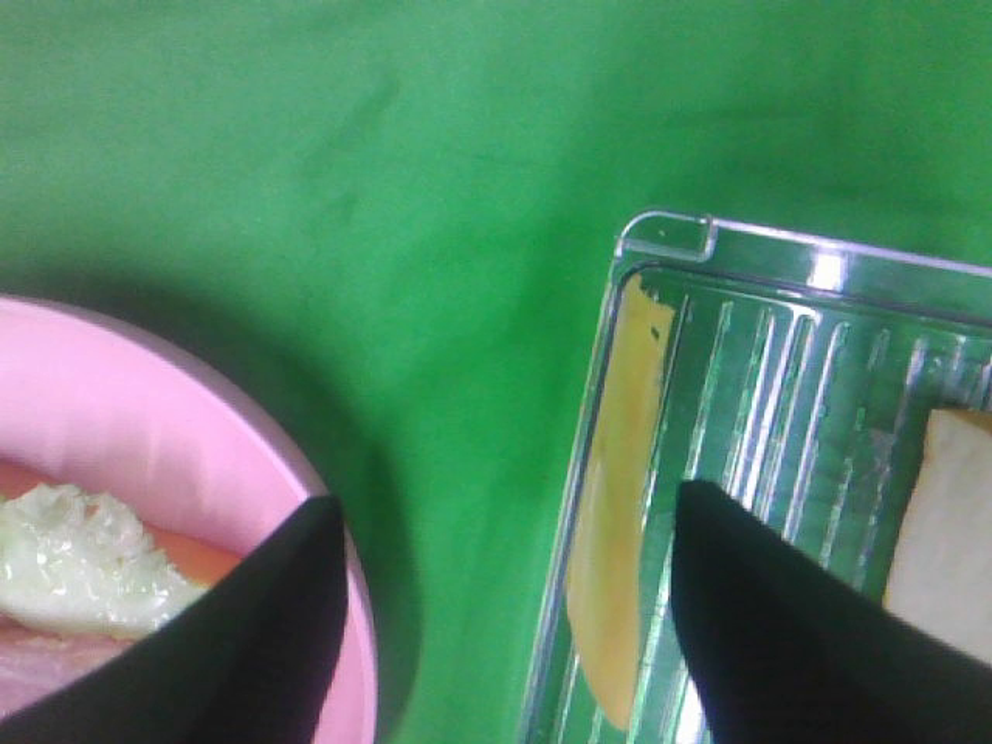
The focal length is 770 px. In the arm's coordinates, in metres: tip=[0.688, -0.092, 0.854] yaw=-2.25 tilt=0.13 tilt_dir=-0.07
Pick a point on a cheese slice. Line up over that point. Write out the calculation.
Cheese slice: pixel (605, 558)
Going straight down, the gripper lands at: (516, 353)
Gap right in the image ~ 0.020 m
Gap up in the image ~ -0.018 m
Image right, in the arm's axes = (cos(yaw), sin(yaw)) = (cos(-2.25), sin(-2.25)) = (-0.628, -0.778)
Image up, in the arm's axes = (-sin(yaw), cos(yaw)) = (0.778, -0.628)
Move = gap right * image right + gap up * image up = 0.020 * (-0.628, -0.778) + (-0.018) * (0.778, -0.628) = (-0.027, -0.004) m
New position = tip + move = (0.688, -0.092) + (-0.027, -0.004) = (0.661, -0.096) m
Length of the move = sqrt((-0.027)**2 + (-0.004)**2) = 0.027 m
Lined up to begin with (within 0.02 m)? 0.027 >= 0.02, so no
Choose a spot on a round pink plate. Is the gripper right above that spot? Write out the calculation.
Round pink plate: pixel (109, 409)
Going straight down, the gripper lands at: (516, 353)
Gap right in the image ~ -0.118 m
Gap up in the image ~ -0.017 m
Image right, in the arm's axes = (cos(yaw), sin(yaw)) = (cos(-2.25), sin(-2.25)) = (-0.628, -0.778)
Image up, in the arm's axes = (-sin(yaw), cos(yaw)) = (0.778, -0.628)
Move = gap right * image right + gap up * image up = -0.118 * (-0.628, -0.778) + (-0.017) * (0.778, -0.628) = (0.061, 0.102) m
New position = tip + move = (0.688, -0.092) + (0.061, 0.102) = (0.749, 0.010) m
Length of the move = sqrt(0.061**2 + 0.102**2) = 0.119 m
Lined up (within 0.02 m)? 0.119 >= 0.02, so no
